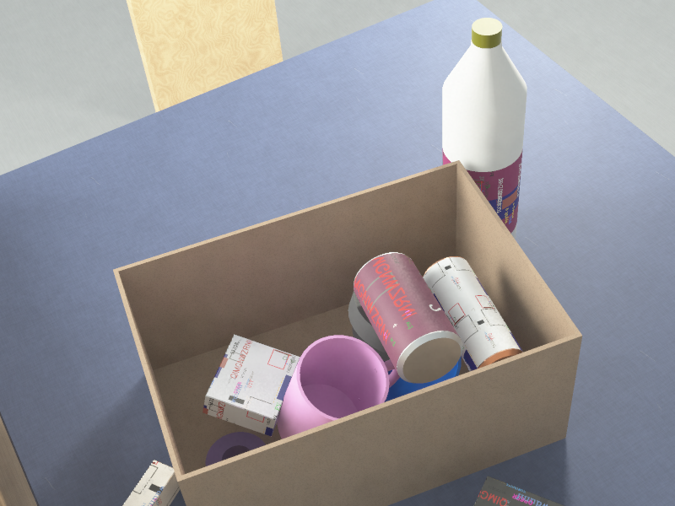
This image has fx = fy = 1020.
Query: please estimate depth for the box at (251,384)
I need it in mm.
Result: Looks like 1014 mm.
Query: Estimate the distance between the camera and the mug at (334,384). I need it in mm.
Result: Roughly 1056 mm from the viewpoint.
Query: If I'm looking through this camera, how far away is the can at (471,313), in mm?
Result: About 986 mm from the camera.
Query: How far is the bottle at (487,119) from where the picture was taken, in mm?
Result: That's 1046 mm.
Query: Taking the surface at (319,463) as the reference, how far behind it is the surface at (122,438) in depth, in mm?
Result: 175 mm more distance.
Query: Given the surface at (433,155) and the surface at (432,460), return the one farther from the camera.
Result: The surface at (433,155) is further away.
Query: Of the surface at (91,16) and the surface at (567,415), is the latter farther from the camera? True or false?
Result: False
